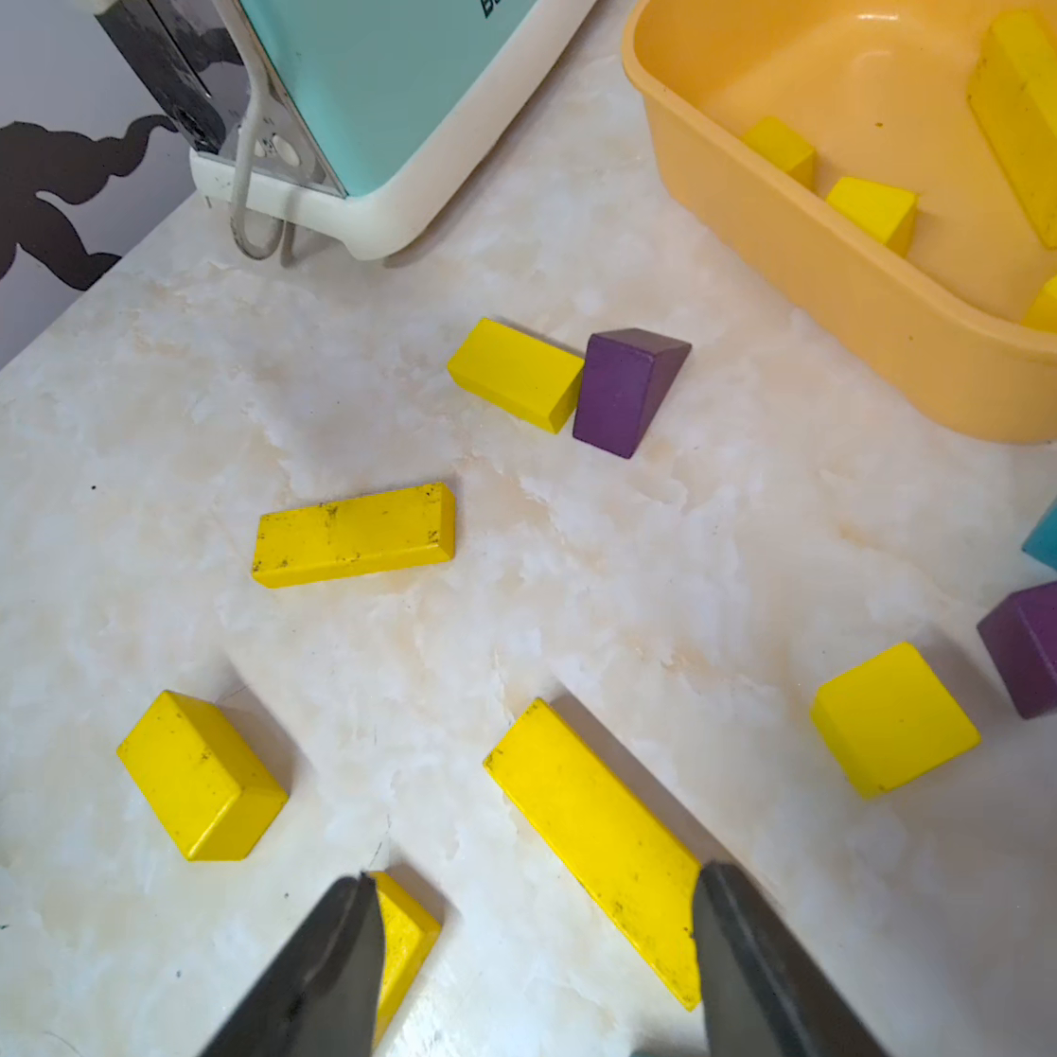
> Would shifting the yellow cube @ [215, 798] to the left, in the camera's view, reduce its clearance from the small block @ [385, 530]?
no
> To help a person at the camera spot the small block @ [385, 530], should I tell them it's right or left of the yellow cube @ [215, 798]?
right
